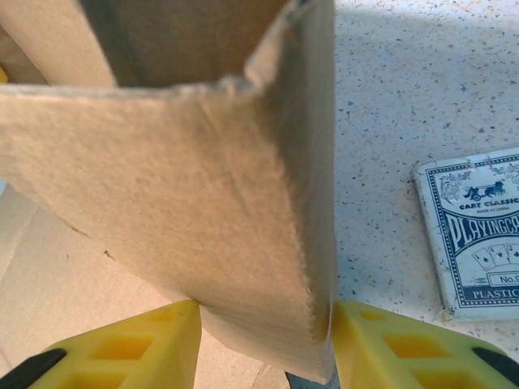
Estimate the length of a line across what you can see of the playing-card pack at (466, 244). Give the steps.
True span ~ 9.1 cm
Edge pixels: (466, 156), (466, 318)
Span in the image = 318 - 156 = 162 px
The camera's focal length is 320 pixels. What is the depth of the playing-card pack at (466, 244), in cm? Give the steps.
Distance = focal length * true span / span in the image = 320 * 9.1 / 162 = 18.0 cm
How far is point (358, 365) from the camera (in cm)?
6.9
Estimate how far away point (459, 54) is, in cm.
23.4
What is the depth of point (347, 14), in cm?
29.2
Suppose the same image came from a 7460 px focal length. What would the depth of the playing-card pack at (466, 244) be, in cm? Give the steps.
Distance = focal length * true span / span in the image = 7460 * 9.1 / 162 = 419.0 cm
